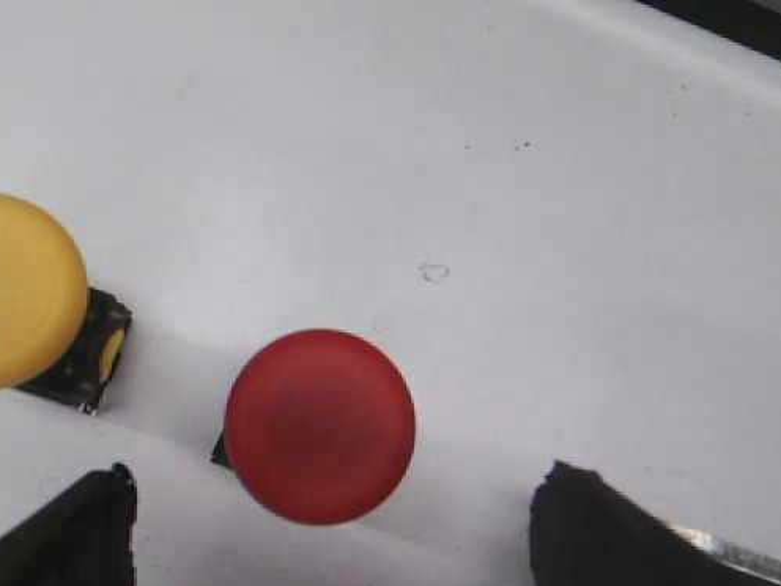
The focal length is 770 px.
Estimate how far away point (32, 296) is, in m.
0.15
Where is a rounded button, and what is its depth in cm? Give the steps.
Location: (318, 429)
Endpoints: (319, 330), (319, 523)
Apparent size = 523 - 330 = 193 px
Actual size ≈ 3.8 cm
Depth = focal length · actual size / apparent size = 770 · 3.8 / 193 = 15.2 cm
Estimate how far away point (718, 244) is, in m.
0.26
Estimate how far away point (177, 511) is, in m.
0.22
